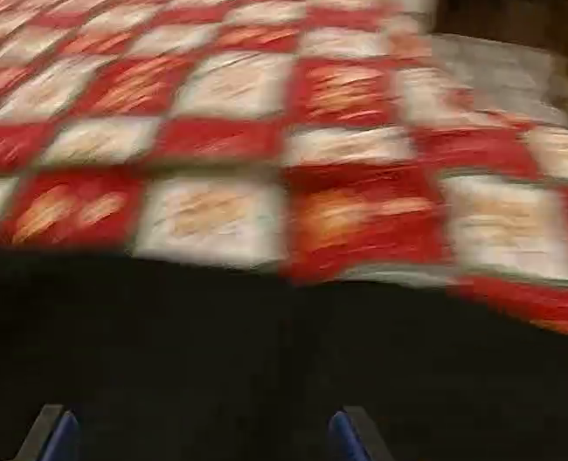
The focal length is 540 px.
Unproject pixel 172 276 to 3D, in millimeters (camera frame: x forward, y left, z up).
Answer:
(274, 58, -24)

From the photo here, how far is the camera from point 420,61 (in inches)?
22.12

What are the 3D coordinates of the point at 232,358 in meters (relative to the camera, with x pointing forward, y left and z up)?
(0.232, 0.022, -0.056)

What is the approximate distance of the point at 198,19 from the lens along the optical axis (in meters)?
0.646

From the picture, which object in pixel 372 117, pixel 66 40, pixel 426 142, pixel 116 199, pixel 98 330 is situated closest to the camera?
pixel 98 330

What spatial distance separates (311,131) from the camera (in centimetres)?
41.9

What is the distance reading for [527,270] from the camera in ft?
0.941

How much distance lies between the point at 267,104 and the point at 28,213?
21.9 cm

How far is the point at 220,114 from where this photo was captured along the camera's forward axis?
439 mm

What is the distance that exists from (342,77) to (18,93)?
32.9cm

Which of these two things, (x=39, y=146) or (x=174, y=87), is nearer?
(x=39, y=146)

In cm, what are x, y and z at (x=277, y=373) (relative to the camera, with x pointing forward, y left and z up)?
(22.6, 0.2, -6.1)

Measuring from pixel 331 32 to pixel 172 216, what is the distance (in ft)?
1.247

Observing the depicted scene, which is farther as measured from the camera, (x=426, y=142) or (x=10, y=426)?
(x=426, y=142)

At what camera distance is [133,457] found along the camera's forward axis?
19.4cm

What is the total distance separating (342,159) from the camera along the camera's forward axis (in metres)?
0.385

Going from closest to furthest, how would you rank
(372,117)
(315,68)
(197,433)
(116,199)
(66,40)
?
(197,433) < (116,199) < (372,117) < (315,68) < (66,40)

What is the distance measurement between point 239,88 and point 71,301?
28.5 centimetres

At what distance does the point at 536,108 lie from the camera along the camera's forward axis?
1.895 m

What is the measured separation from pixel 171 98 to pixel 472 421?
371 millimetres

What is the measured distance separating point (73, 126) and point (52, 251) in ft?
0.604

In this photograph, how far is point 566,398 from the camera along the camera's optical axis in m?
0.220

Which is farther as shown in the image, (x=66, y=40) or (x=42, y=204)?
(x=66, y=40)
